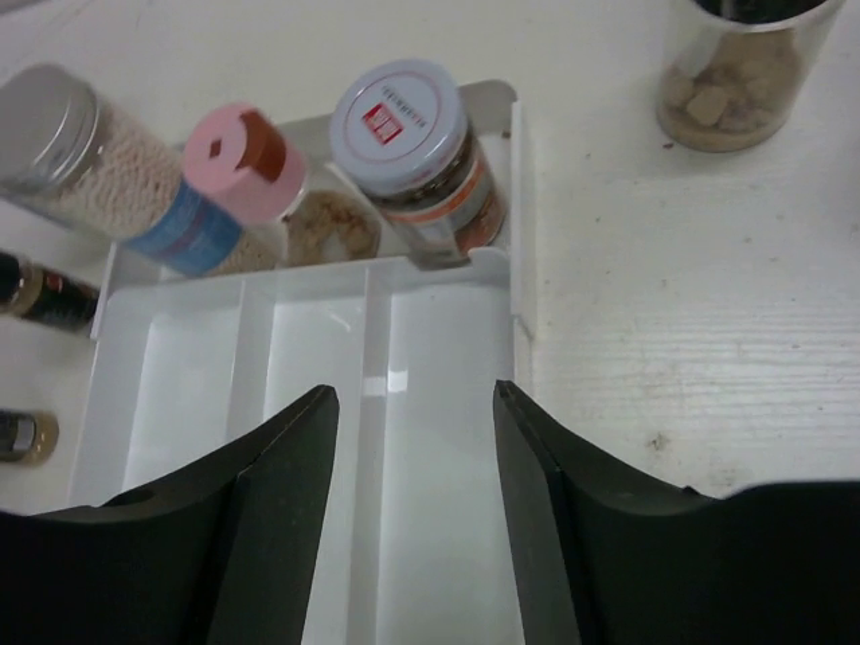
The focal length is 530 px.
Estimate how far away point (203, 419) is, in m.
0.329
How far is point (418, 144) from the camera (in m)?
0.218
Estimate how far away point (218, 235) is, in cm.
29.6
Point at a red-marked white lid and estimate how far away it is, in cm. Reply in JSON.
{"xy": [398, 128], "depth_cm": 22.3}
